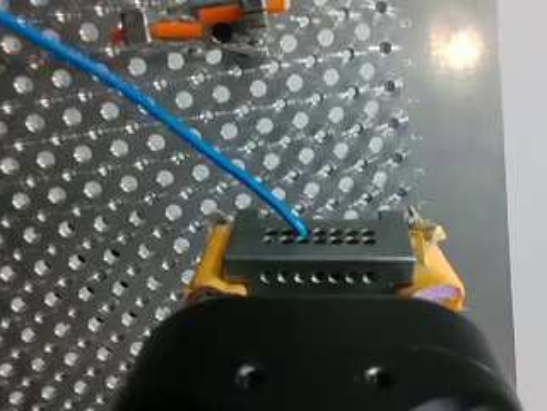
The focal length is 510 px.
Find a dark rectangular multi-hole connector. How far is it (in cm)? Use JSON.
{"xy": [352, 257], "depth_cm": 11.5}
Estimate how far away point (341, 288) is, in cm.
11.9
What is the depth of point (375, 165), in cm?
32.0
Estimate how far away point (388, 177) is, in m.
0.323
